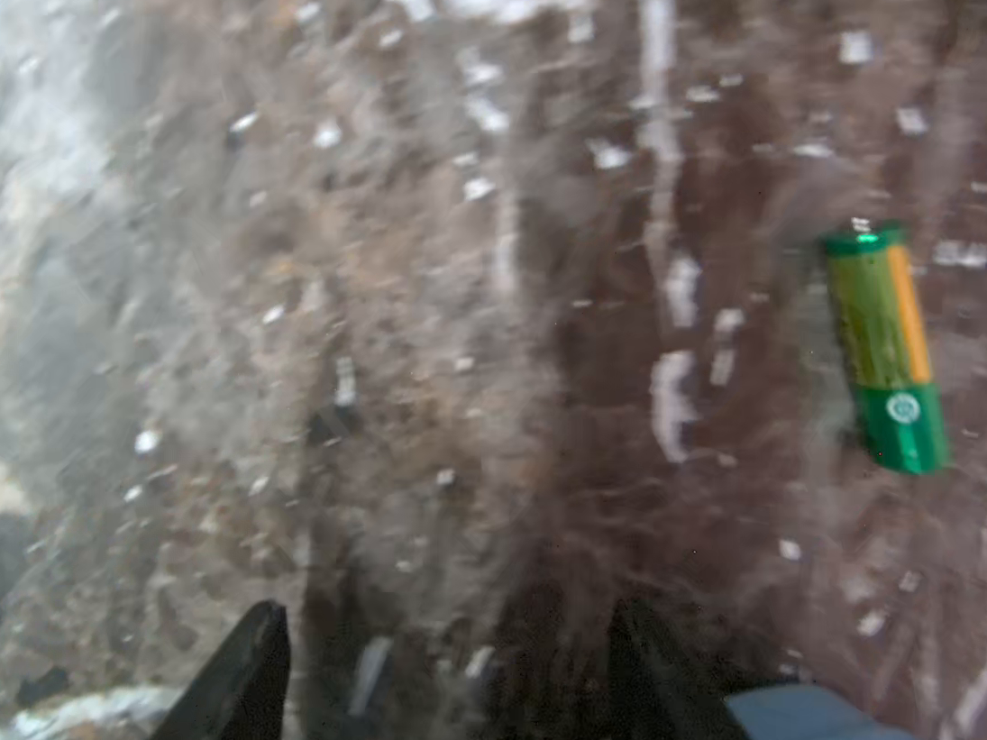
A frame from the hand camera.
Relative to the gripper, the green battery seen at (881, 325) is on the right.
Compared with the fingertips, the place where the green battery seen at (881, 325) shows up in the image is higher.
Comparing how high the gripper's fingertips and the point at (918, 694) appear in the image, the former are higher.
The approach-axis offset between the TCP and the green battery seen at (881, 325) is 5 centimeters.
